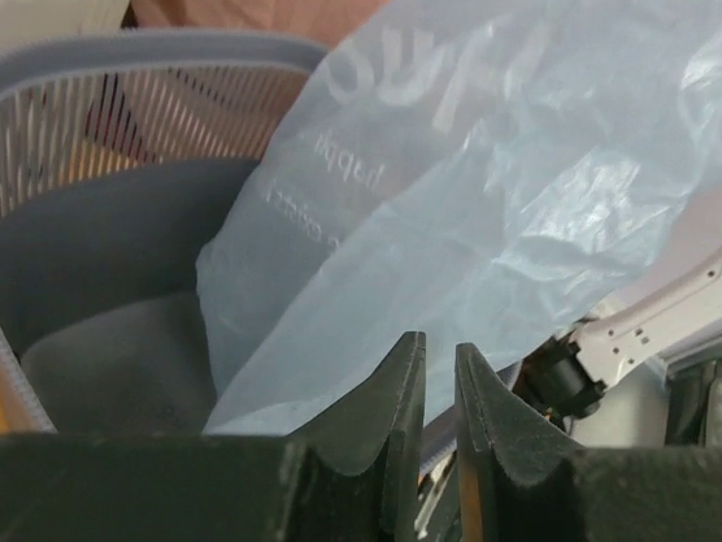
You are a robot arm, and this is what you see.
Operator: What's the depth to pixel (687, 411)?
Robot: Pixel (687, 411) has a depth from the camera of 779 millimeters.
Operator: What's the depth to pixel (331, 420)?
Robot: Pixel (331, 420) has a depth from the camera of 88 millimeters.
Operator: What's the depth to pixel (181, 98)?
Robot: Pixel (181, 98) has a depth from the camera of 333 millimeters.
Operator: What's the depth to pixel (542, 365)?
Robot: Pixel (542, 365) has a depth from the camera of 561 millimeters.
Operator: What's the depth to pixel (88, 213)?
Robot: Pixel (88, 213) has a depth from the camera of 374 millimeters.
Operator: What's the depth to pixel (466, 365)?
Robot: Pixel (466, 365) has a depth from the camera of 116 millimeters.
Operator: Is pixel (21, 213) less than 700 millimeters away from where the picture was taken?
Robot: Yes
